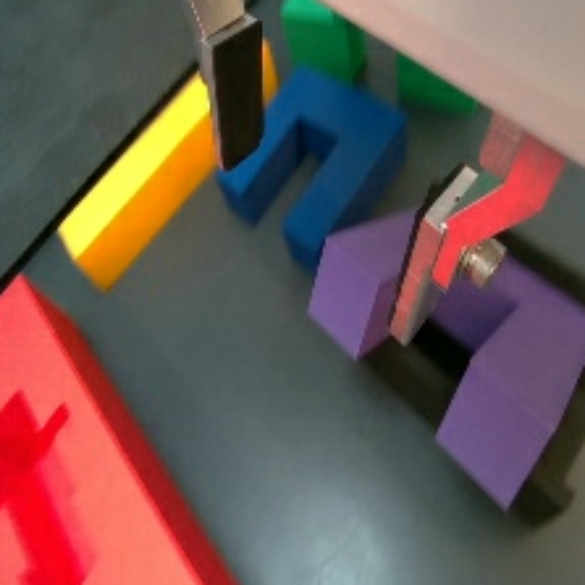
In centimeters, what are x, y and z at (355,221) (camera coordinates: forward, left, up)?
(28.3, -4.3, 3.6)

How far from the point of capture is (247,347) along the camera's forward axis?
27.6 cm

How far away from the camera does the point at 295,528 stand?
0.737 ft

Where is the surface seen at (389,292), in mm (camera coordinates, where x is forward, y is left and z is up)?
(176, -41, 0)

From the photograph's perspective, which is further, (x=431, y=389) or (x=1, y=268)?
(x=1, y=268)

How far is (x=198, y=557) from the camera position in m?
0.195

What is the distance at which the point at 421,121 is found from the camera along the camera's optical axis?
0.315 metres

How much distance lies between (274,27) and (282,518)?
0.341 metres

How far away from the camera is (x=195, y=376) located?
0.912 ft

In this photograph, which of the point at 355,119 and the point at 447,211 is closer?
the point at 447,211

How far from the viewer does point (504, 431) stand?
0.140m

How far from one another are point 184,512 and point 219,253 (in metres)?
0.145

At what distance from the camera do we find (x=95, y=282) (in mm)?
318

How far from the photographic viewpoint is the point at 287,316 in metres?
0.279

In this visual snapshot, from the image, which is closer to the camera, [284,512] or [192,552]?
[192,552]

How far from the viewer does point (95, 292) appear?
33.1cm

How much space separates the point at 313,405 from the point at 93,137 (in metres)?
0.282

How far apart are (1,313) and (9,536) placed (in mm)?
111

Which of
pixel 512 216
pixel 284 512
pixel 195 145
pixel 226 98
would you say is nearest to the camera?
pixel 512 216

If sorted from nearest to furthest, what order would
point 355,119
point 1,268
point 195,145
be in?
point 355,119
point 195,145
point 1,268

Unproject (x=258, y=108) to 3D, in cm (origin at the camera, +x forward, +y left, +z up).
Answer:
(15.8, 1.3, 5.3)

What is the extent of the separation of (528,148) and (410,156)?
0.235 m

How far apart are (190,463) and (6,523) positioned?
0.100 m
